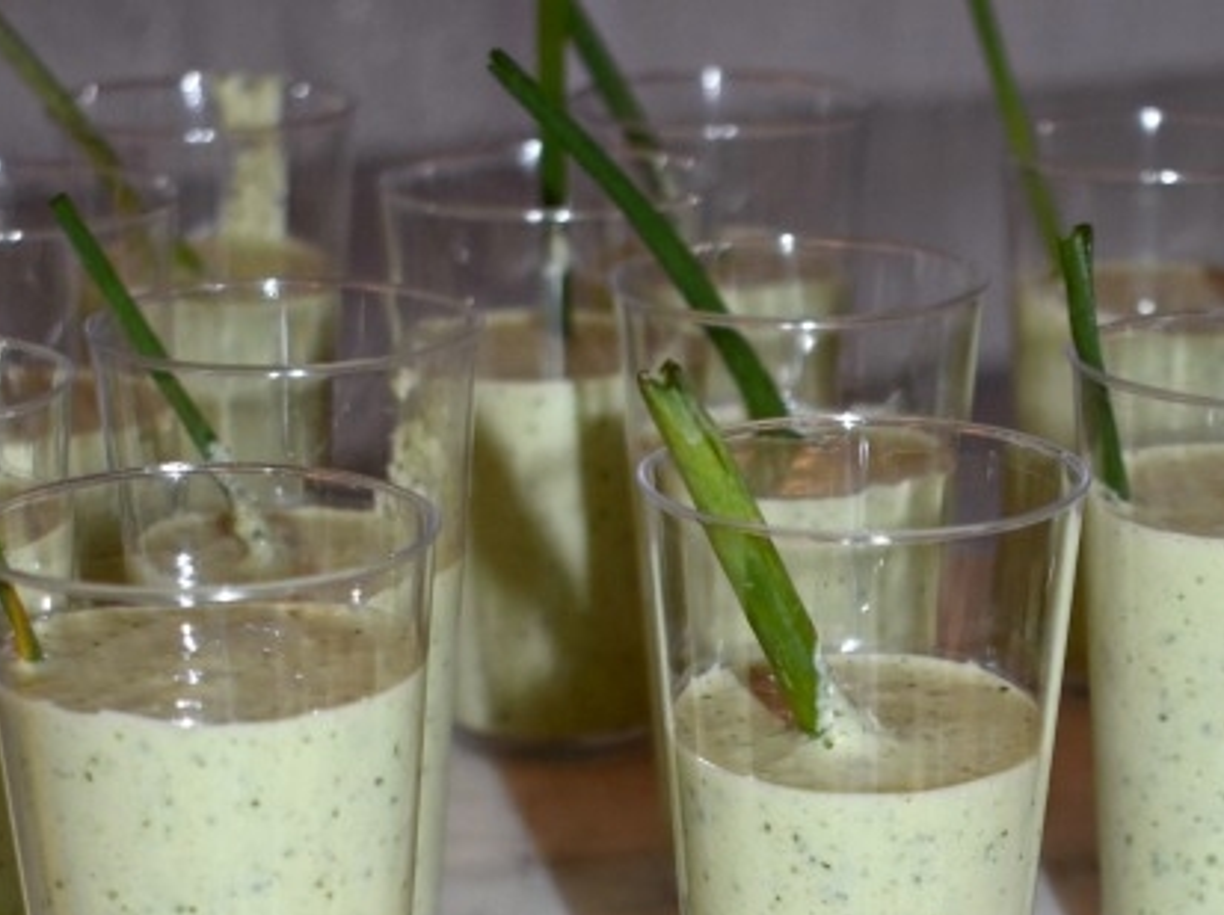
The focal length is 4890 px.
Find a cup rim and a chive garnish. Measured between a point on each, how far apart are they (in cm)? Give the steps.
Cup rim: pixel (203, 590), depth: about 47.5 cm
Chive garnish: pixel (739, 546), depth: about 50.3 cm
Difference in the image plane: about 5.3 cm
Depth difference = 50.3 - 47.5 = 2.8 cm
Total distance = sqrt(difference in the image plane^2 + depth difference^2) = sqrt(5.3^2 + 2.8^2) = 6.0 cm
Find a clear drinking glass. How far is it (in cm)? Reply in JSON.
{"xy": [217, 857], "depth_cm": 48.4}
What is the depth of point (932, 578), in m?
0.510
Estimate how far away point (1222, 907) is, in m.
0.574
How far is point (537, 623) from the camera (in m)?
0.654
